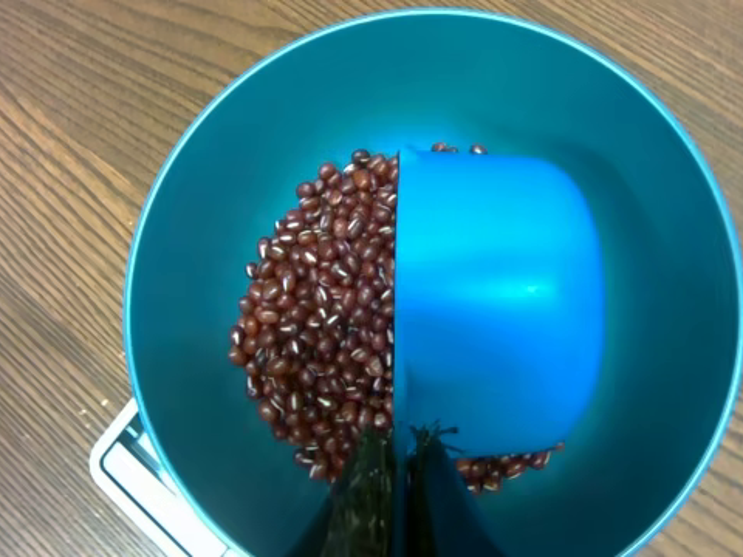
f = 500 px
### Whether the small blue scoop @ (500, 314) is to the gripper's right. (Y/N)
Y

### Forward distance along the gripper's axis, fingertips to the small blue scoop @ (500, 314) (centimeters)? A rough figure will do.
2 centimeters in the pointing direction.

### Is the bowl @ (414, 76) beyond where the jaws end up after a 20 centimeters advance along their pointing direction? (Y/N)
N

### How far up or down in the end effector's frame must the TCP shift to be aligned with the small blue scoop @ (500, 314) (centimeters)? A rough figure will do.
It's 2 centimeters up in the gripper's frame.

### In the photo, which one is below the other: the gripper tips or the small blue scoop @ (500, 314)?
The gripper tips appear below the small blue scoop @ (500, 314) in the photo.

